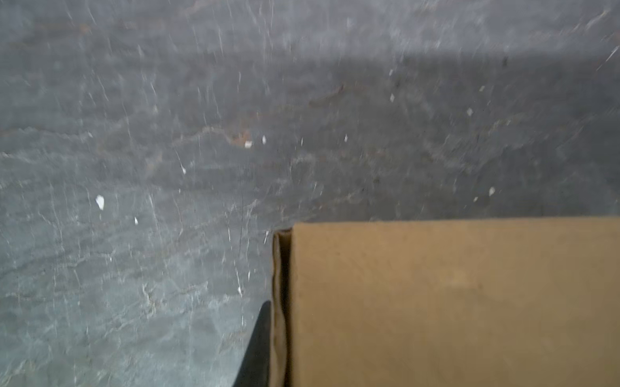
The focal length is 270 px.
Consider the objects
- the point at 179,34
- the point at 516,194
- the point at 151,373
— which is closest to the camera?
the point at 151,373

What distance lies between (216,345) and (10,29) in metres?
0.326

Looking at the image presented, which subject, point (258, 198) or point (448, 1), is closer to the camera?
point (258, 198)

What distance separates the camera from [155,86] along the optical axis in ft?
0.726

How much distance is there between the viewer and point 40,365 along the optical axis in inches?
7.62

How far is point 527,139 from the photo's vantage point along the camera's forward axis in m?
0.256

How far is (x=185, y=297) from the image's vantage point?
209mm

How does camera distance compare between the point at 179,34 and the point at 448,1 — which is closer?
the point at 179,34

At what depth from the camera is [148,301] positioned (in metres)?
0.206

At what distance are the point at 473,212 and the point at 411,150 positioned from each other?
0.071 metres

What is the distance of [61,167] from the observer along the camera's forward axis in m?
0.206

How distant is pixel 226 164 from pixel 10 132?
0.189 m

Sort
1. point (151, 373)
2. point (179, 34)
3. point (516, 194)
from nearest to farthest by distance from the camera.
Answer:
1. point (151, 373)
2. point (179, 34)
3. point (516, 194)

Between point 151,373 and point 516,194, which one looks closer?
point 151,373

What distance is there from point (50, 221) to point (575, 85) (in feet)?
1.586

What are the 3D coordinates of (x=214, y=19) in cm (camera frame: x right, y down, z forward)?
(-9.2, -15.7, 23.3)

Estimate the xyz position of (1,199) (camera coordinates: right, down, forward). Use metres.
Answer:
(-0.255, 0.005, 0.199)

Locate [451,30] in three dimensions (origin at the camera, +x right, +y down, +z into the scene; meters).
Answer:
(0.138, -0.150, 0.259)

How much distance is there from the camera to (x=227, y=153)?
0.732 feet

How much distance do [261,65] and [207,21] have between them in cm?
6.7

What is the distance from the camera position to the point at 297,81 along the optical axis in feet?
0.776

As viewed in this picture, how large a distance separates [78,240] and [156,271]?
6.9 centimetres

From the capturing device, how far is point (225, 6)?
23.6 centimetres
